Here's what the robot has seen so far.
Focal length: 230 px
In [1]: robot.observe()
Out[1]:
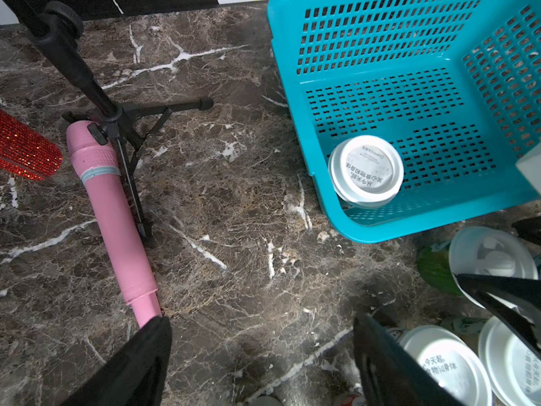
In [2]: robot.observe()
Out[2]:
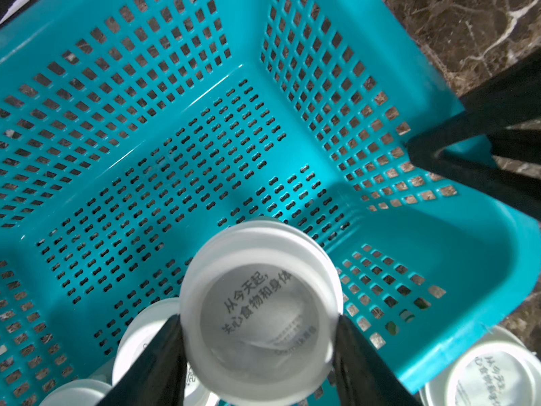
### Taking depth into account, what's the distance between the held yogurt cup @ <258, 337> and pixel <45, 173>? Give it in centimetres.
Around 21.7 centimetres.

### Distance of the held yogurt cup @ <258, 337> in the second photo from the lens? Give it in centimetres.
Around 9.1 centimetres.

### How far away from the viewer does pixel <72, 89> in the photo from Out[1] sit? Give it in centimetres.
Around 30.2 centimetres.

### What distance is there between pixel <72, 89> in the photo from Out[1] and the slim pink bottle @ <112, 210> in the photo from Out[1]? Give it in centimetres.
Around 20.0 centimetres.

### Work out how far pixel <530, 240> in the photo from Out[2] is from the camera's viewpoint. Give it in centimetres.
Around 11.4 centimetres.

